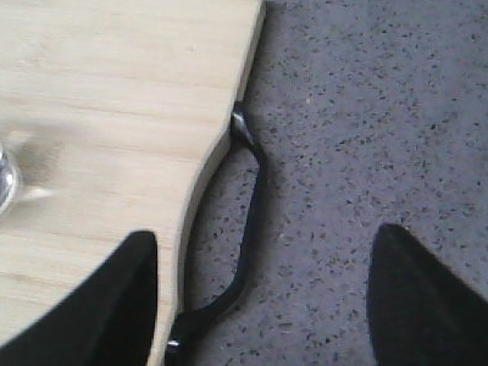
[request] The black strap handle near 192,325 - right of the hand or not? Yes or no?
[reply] No
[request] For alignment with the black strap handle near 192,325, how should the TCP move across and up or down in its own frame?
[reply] Left 2.7 cm and down 7.2 cm
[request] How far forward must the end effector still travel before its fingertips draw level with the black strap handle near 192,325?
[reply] Roughly 6.9 cm
